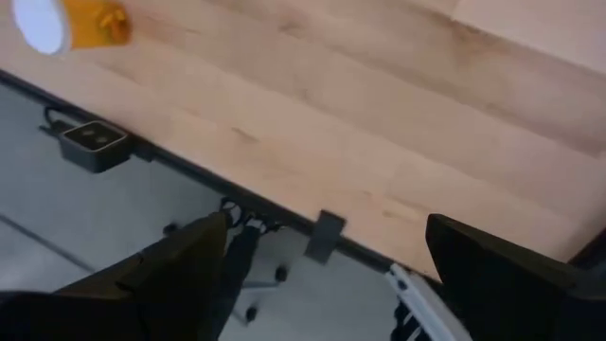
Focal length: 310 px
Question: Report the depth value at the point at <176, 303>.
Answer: 7.2 cm

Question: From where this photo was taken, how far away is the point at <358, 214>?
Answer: 27.9 cm

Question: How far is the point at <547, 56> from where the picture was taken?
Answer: 19.0 cm

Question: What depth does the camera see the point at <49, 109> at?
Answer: 34.8 cm

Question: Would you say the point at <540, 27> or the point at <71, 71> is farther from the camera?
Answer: the point at <71, 71>

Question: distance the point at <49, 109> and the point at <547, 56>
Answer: 47.2 cm

